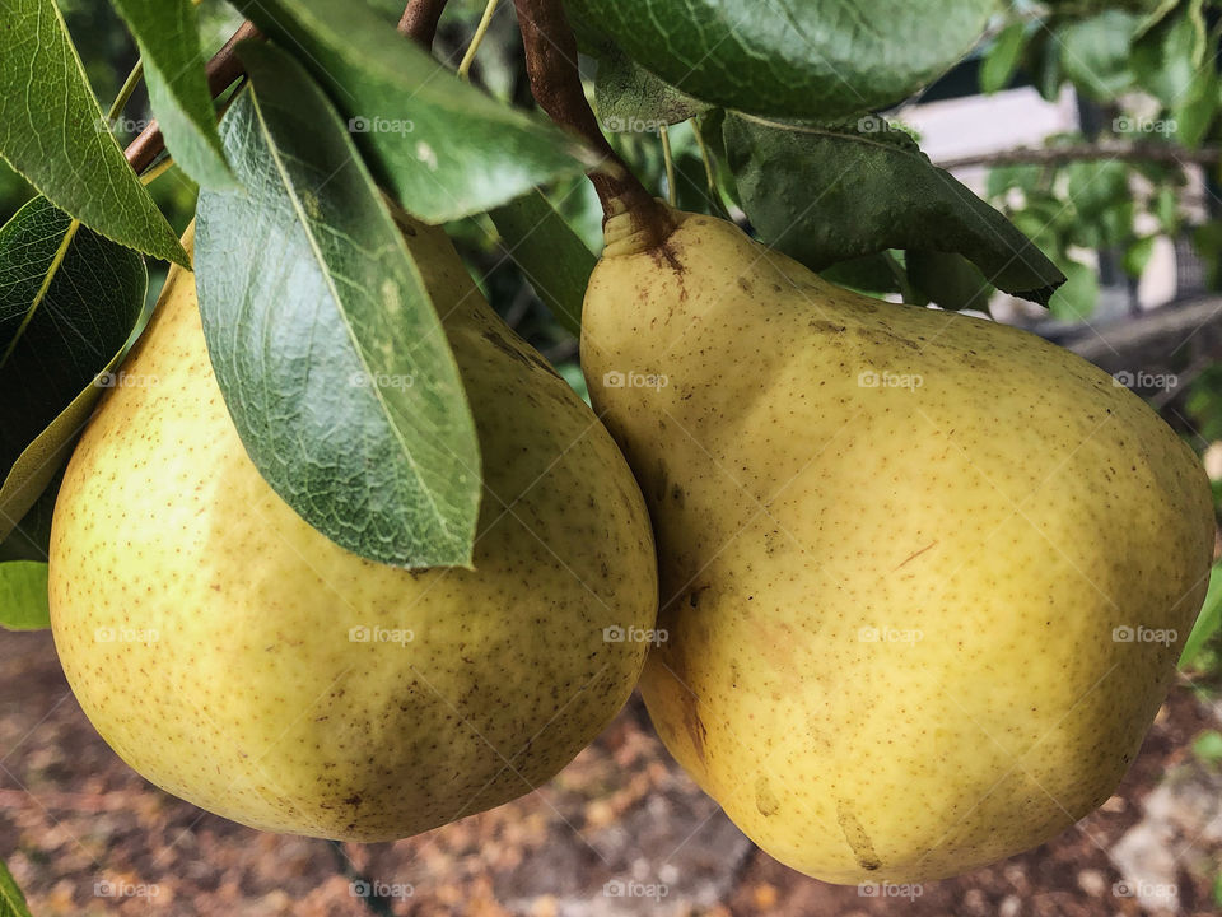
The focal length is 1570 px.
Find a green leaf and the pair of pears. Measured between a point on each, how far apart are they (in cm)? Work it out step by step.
Green leaf: pixel (330, 333), depth ≈ 17.5 cm
Pair of pears: pixel (791, 569), depth ≈ 22.0 cm
Gap in the image plane ≈ 6.4 cm
Depth gap = 22.0 - 17.5 = 4.5 cm
Distance = sqrt(gap in the image plane^2 + depth gap^2) = sqrt(6.4^2 + 4.5^2) = 7.8 cm
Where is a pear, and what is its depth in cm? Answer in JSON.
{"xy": [887, 554], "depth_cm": 21.4}
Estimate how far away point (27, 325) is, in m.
0.23
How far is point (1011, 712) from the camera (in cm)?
21.3
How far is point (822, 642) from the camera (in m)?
0.22
